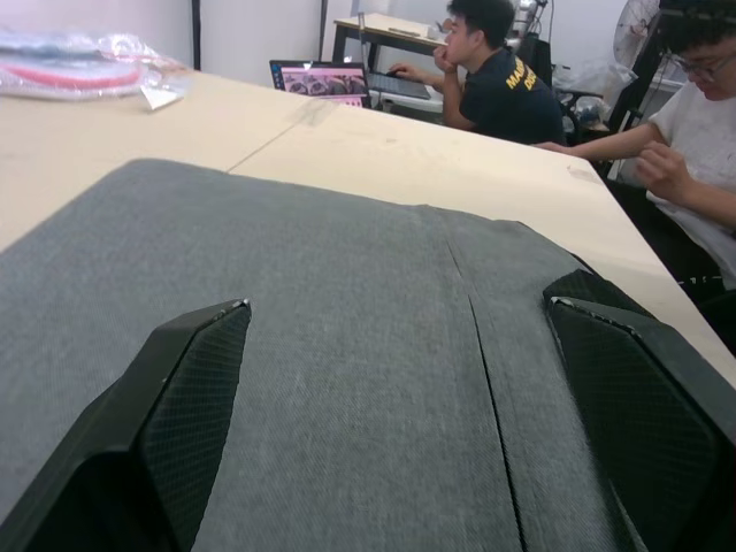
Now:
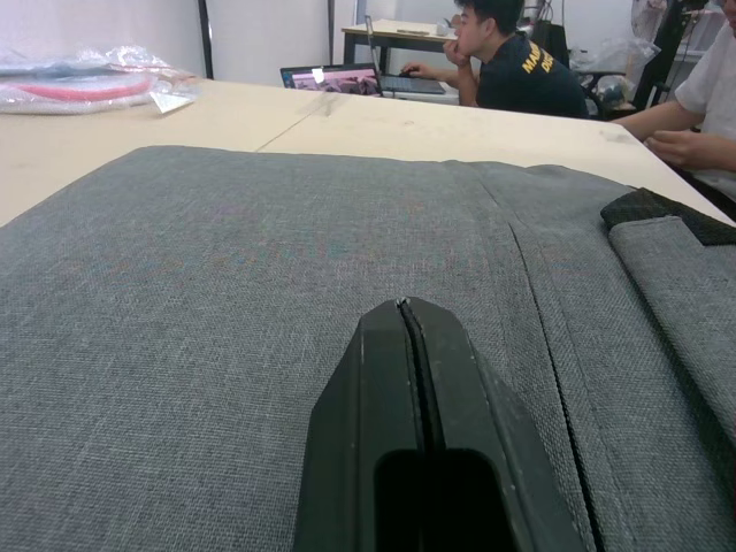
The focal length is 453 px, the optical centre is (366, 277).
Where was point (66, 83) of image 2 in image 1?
[55, 67]
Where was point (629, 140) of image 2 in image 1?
[593, 178]
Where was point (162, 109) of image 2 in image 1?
[152, 105]
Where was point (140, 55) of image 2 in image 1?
[132, 44]
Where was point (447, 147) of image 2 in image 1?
[426, 170]
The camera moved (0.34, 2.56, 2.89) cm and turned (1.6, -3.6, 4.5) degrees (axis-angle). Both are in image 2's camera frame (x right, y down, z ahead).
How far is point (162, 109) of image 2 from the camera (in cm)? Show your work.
Match in image 1: (152, 105)
Lens distortion: small
Corrected for the turn = (152, 105) rotated by (-1.6, 3.6, -4.5) degrees = (176, 139)
Disparity in y = 139 - 109 = 30 px
Pixels from centre = 139 - 277 = -138 px
Depth = (focal length * move down - pixels from centre * move ahead) / disparity = (453 * 2.56 - (-138) * 2.89) / 30 = (1159.68 - (-398.82)) / 30 = 1558.5 / 30 = 52.0 cm
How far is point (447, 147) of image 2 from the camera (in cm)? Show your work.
Match in image 1: (426, 170)
Lens distortion: small
Corrected for the turn = (426, 170) rotated by (-1.6, 3.6, -4.5) degrees = (447, 177)
Disparity in y = 177 - 147 = 30 px
Pixels from centre = 177 - 277 = -100 px
Depth = (focal length * move down - pixels from centre * move ahead) / disparity = (453 * 2.56 - (-100) * 2.89) / 30 = (1159.68 - (-289)) / 30 = 1448.68 / 30 = 48.3 cm
